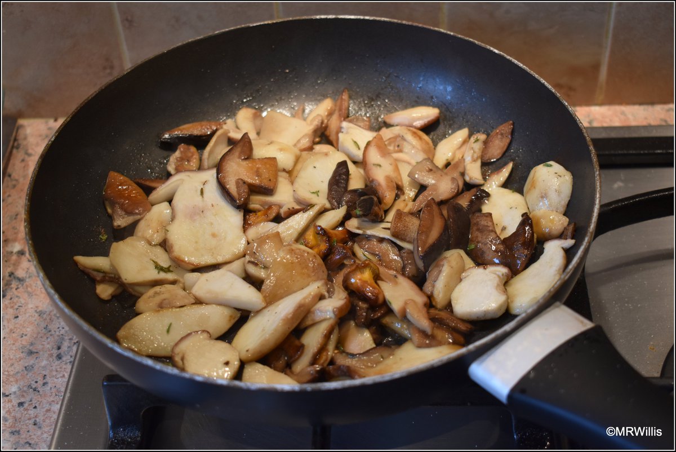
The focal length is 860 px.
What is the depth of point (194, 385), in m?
0.349
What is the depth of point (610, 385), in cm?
34.5
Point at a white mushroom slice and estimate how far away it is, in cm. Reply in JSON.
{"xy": [173, 327], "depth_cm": 40.9}
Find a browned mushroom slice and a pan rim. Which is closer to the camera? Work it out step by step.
Browned mushroom slice: at (245, 172), depth ≈ 47.0 cm
Pan rim: at (324, 385), depth ≈ 34.5 cm
Compare the depths: 34.5 < 47.0
Closer: pan rim
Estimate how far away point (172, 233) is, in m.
0.452
